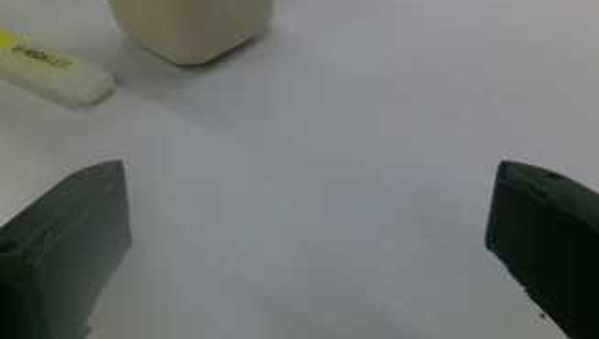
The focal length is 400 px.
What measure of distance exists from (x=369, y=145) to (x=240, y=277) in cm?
8.4

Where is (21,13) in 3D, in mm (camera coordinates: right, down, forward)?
(-203, -113, 269)

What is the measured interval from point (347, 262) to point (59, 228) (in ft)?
0.333

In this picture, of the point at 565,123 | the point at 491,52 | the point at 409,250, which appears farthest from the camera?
the point at 491,52

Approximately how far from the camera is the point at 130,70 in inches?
8.72

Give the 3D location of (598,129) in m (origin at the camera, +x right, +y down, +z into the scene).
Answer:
(0.139, -0.019, 0.195)

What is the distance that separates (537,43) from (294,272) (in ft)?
0.693

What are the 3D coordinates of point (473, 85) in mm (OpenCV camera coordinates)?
(92, -45, 216)

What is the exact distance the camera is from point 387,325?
13.1 centimetres

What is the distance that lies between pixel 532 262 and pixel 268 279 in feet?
0.282

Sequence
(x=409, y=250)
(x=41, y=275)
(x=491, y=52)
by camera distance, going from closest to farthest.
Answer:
(x=41, y=275), (x=409, y=250), (x=491, y=52)

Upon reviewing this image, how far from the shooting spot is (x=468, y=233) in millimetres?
154

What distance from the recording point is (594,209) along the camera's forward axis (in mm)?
65

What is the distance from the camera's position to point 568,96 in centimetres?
21.1

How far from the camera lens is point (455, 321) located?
0.434 ft

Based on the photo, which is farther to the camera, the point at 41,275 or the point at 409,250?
the point at 409,250

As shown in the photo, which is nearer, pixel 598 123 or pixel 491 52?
pixel 598 123

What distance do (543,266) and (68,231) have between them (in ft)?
0.269

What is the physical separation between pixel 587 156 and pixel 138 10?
0.226m

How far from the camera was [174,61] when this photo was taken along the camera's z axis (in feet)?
0.701

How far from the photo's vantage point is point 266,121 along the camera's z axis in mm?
194

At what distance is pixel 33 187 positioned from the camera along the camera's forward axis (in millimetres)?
164

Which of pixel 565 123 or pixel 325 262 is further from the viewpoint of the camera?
pixel 565 123
